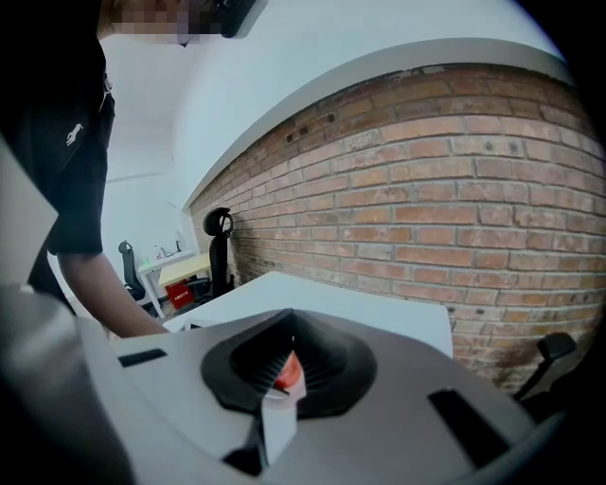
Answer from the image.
Question: How much further from the camera does the spot at pixel (245,200) appear to be than the spot at pixel (430,224)? [mm] Leave out the unit.
Answer: 491

Question: How much further from the camera does the spot at pixel (334,119) appear to be than the spot at pixel (409,187)? [mm] Leave out the unit.
Answer: 62

Question: How much further from the camera does the spot at pixel (365,279) appear to be than the spot at pixel (419,260)? [mm] Leave out the unit.
Answer: 124

Question: Can you tell how far the spot at pixel (365,152) is from the camera? [mm] Leave out the unit.
Answer: 363

